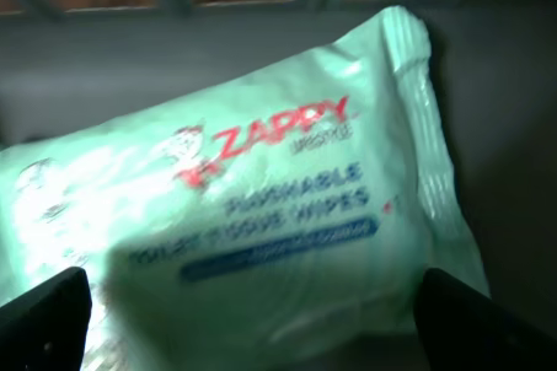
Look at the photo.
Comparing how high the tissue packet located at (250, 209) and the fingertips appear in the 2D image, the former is higher.
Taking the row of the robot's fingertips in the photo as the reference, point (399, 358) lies below it.
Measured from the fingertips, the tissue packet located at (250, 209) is 1.9 centimetres away.
